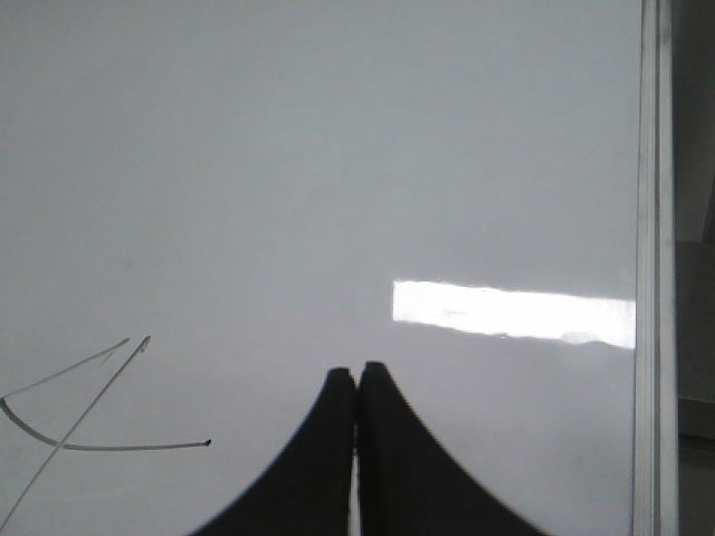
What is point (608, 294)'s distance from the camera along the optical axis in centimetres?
32.9

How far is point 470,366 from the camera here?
1.052 feet

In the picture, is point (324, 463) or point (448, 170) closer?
point (324, 463)

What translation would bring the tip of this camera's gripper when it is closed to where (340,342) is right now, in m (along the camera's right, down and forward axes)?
(-0.014, 0.022, 0.224)

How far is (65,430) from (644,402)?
340 mm

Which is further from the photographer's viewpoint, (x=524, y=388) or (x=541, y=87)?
(x=541, y=87)

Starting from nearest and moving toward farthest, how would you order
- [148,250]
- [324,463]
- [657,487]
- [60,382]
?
[324,463]
[657,487]
[60,382]
[148,250]

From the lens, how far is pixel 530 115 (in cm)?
40.6

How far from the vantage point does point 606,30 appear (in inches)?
17.11

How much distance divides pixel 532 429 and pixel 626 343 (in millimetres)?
74

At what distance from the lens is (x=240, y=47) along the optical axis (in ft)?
1.63

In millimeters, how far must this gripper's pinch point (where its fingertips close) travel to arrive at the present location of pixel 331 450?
38

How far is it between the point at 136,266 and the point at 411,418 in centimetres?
34.9

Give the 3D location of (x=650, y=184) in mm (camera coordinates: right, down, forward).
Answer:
(189, -47, 360)

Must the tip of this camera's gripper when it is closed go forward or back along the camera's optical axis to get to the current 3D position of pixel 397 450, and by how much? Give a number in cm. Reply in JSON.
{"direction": "back", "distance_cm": 3.7}

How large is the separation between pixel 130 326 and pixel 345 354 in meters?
0.15

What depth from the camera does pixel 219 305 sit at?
368 mm

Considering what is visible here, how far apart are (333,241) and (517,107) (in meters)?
0.17

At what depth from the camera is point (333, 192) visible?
0.40 metres

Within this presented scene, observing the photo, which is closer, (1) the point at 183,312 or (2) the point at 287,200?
(1) the point at 183,312

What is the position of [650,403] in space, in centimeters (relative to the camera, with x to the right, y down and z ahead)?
(15.5, 7.9, 29.6)

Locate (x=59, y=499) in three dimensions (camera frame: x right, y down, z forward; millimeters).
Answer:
(-176, 142, 322)

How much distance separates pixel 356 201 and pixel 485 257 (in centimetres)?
10.1

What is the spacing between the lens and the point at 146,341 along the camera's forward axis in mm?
363

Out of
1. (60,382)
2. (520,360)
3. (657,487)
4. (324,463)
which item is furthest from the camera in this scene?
(60,382)

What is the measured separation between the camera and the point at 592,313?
32.5 centimetres

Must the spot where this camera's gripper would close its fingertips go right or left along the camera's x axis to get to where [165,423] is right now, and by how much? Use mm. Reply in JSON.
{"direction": "left", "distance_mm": 119}
